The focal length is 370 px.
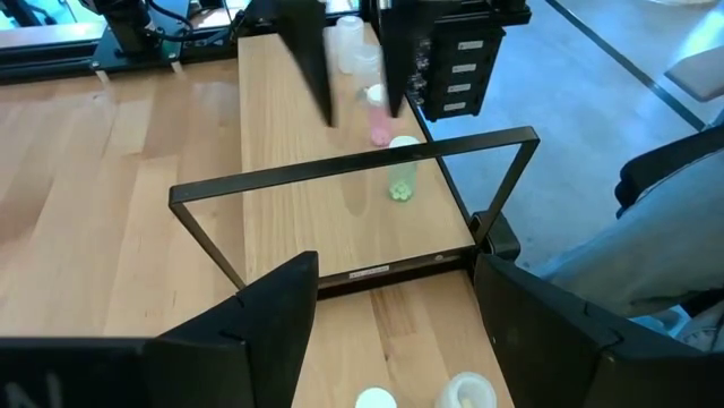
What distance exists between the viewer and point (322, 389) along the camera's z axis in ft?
0.960

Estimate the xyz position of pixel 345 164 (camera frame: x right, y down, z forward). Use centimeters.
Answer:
(-1.0, -2.2, 19.4)

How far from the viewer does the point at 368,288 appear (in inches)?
13.65

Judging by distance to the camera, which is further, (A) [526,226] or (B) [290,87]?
(A) [526,226]

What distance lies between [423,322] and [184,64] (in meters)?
0.536

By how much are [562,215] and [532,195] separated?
0.140 meters

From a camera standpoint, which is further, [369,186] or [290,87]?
[290,87]

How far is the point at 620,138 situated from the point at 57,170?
6.799ft

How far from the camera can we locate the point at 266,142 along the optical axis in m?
0.403

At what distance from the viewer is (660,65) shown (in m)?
2.162

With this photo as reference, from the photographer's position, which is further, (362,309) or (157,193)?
(157,193)

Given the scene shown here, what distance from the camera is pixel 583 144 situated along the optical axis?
170.8cm

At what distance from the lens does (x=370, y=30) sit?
0.546m

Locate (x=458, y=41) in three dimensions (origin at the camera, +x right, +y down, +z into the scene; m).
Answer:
(0.167, -0.296, 0.650)

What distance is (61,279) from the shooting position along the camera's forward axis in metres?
0.352

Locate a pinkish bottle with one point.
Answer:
(379,119)

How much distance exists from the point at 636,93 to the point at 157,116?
2.340 m

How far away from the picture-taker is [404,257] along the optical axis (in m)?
0.314
